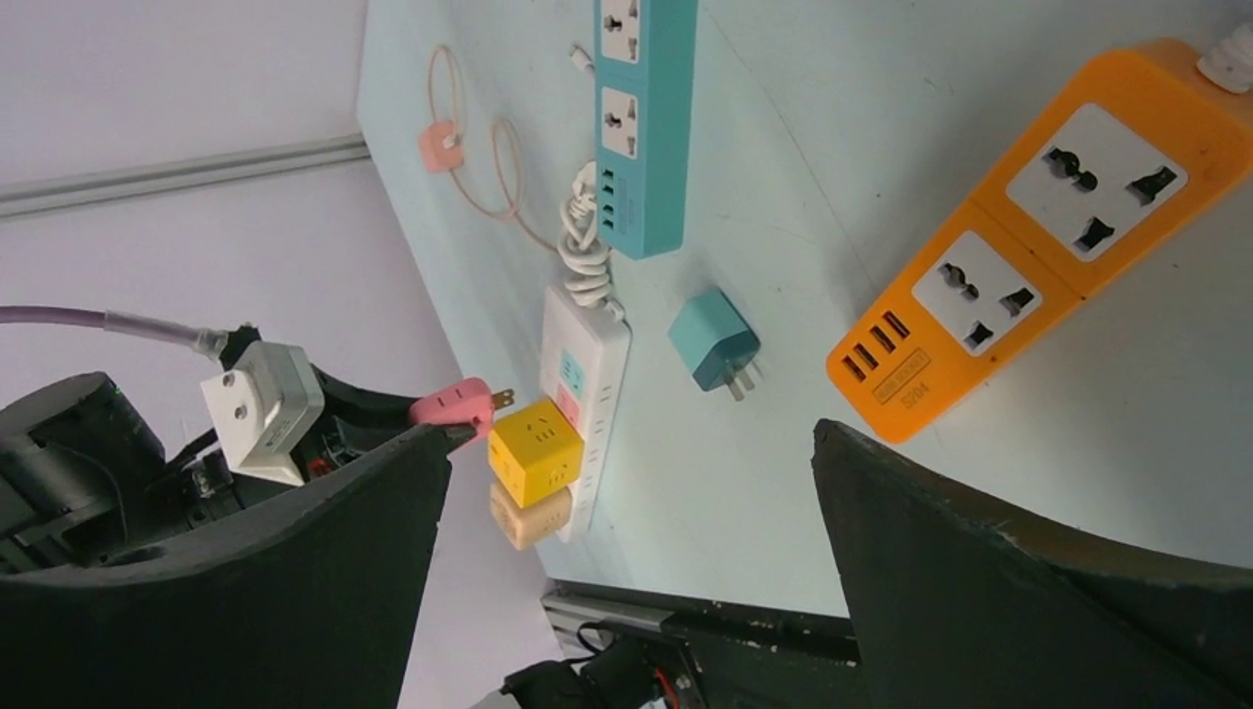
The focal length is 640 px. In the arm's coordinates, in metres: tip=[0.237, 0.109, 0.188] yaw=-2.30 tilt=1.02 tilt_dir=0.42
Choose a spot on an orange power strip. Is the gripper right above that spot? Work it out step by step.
Orange power strip: pixel (1035, 237)
Where the gripper would land: (972, 289)
Error right in the picture ≈ 0.014 m
Error up in the picture ≈ 0.023 m
Picture right, in the arm's axes = (cos(yaw), sin(yaw)) = (cos(-2.30), sin(-2.30)) = (-0.666, -0.746)
Picture up, in the arm's axes = (-sin(yaw), cos(yaw)) = (0.746, -0.666)
Move = error right · picture right + error up · picture up = 0.014 · (-0.666, -0.746) + 0.023 · (0.746, -0.666) = (0.008, -0.026) m
Target = tip + move = (0.237, 0.109) + (0.008, -0.026) = (0.245, 0.083) m
Distance to move = √(0.008² + (-0.026)²) = 0.027 m
Lined up (within 0.02 m)? 0.027 ≥ 0.02, so no
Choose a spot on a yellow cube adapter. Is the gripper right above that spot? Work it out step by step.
Yellow cube adapter: pixel (535, 439)
Where the gripper would land: (972, 289)
Error right in the picture ≈ -0.293 m
Error up in the picture ≈ -0.236 m
Picture right, in the arm's axes = (cos(yaw), sin(yaw)) = (cos(-2.30), sin(-2.30)) = (-0.666, -0.746)
Picture up, in the arm's axes = (-sin(yaw), cos(yaw)) = (0.746, -0.666)
Move = error right · picture right + error up · picture up = -0.293 · (-0.666, -0.746) + (-0.236) · (0.746, -0.666) = (0.019, 0.376) m
Target = tip + move = (0.237, 0.109) + (0.019, 0.376) = (0.256, 0.485) m
Distance to move = √(0.019² + 0.376²) = 0.376 m
Lined up (within 0.02 m)? 0.376 ≥ 0.02, so no
